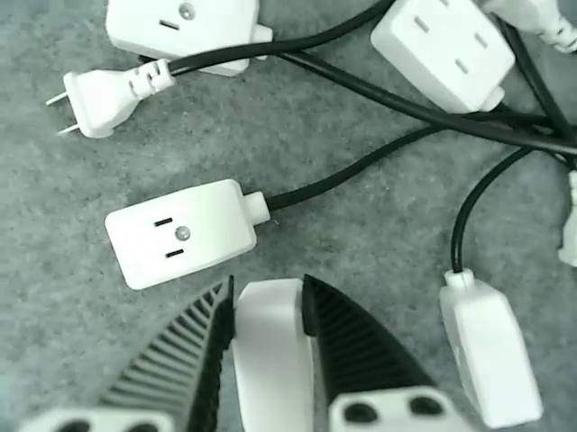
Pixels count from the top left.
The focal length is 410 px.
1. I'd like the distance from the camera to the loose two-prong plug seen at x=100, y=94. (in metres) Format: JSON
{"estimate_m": 0.144}
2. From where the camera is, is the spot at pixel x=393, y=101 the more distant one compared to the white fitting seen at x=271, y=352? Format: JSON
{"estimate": true}
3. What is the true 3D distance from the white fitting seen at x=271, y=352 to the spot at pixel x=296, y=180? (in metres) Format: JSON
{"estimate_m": 0.075}
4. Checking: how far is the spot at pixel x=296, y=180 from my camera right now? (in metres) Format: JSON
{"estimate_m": 0.169}
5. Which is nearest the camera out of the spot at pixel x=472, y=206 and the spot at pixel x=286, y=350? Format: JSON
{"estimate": "spot at pixel x=286, y=350"}
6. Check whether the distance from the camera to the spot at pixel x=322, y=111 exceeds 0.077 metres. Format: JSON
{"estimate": true}
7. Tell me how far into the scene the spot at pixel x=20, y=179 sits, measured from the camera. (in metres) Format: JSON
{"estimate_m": 0.161}
